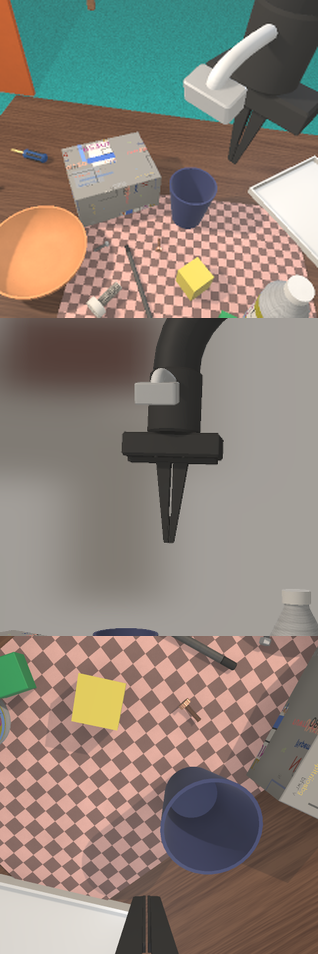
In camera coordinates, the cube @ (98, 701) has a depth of 30.4 centimetres.
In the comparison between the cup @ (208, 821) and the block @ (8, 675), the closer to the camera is the block.
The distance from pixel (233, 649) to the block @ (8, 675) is 20.2 centimetres.
